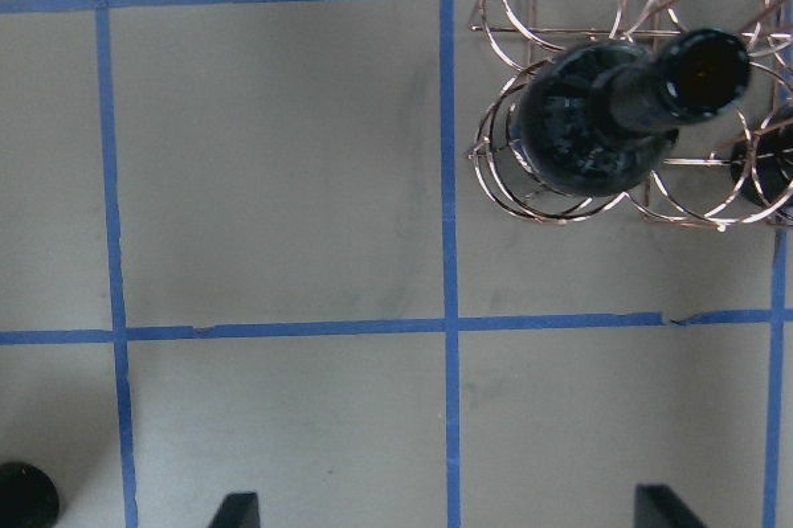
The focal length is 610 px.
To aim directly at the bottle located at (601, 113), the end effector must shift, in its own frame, up.
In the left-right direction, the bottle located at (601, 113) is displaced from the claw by 7.0 cm right.
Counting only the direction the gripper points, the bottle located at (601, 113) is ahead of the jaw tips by 9.8 cm.
